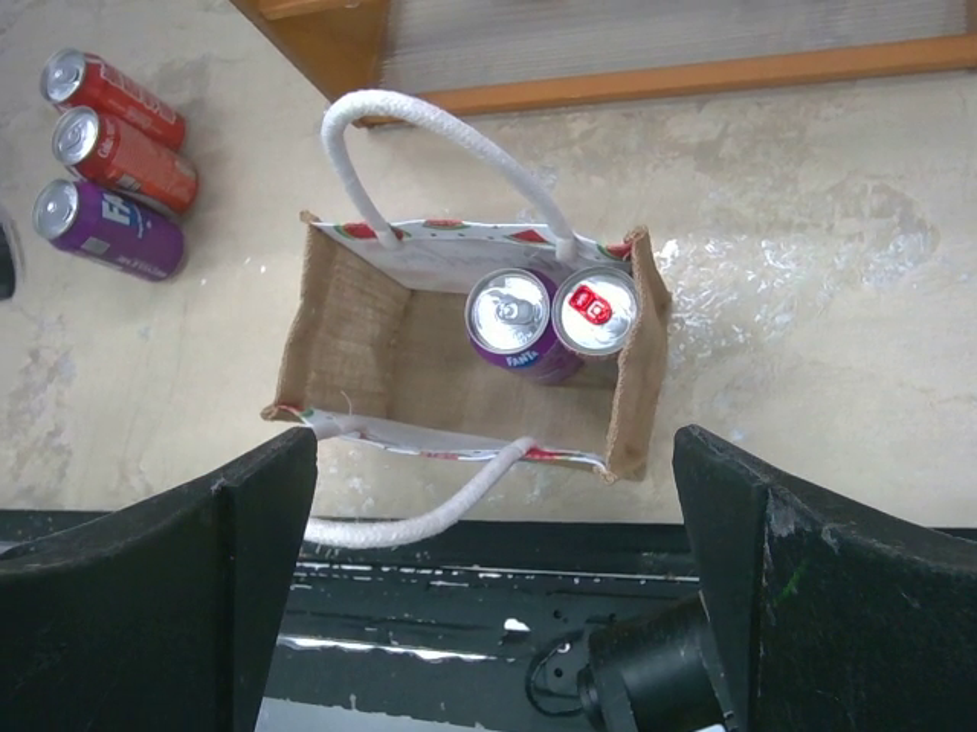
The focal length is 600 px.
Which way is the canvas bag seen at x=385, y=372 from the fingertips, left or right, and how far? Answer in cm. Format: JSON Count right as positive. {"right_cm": -8.8}
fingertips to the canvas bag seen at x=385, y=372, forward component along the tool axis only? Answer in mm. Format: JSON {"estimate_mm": 218}
